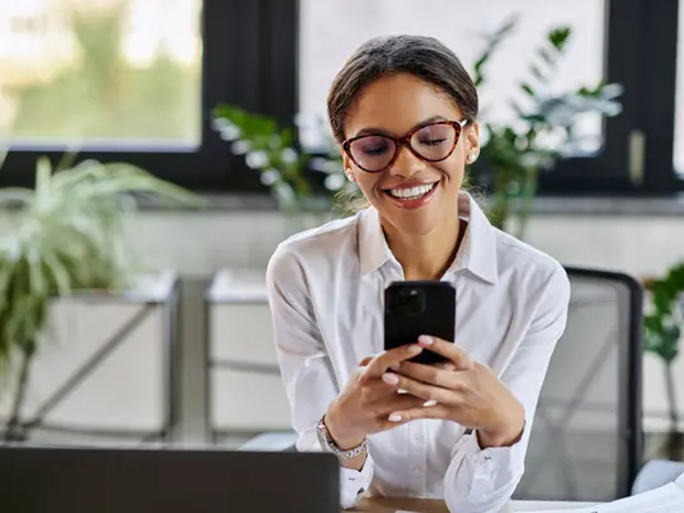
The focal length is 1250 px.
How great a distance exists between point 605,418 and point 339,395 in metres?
0.58

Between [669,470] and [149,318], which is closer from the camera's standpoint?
[669,470]

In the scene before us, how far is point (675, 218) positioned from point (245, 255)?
1.11 metres

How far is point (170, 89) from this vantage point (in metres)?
3.28

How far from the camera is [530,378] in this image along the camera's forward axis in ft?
4.94

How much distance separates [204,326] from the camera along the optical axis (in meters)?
3.27

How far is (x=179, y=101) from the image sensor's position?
329cm

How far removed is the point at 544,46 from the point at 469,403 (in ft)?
6.55

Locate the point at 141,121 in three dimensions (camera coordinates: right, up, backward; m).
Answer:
(-0.53, 0.36, -3.29)

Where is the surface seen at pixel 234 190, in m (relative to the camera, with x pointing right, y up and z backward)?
(-0.29, 0.18, -3.33)

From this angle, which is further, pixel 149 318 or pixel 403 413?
pixel 149 318

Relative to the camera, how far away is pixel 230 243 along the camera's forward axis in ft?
10.7

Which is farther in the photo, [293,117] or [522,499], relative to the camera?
[293,117]

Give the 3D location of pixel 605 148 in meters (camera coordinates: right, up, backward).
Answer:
(0.69, 0.28, -3.29)

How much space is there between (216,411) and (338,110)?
1584 mm

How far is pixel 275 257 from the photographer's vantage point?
1.59 meters

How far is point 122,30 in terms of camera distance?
324 centimetres

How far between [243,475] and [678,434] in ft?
7.19

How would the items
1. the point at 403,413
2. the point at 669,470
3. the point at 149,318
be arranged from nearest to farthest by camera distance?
1. the point at 403,413
2. the point at 669,470
3. the point at 149,318

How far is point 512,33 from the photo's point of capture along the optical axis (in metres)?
3.18

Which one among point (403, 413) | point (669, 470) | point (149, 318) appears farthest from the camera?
point (149, 318)

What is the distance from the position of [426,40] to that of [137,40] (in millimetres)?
1913

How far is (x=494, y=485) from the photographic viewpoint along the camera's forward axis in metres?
1.43
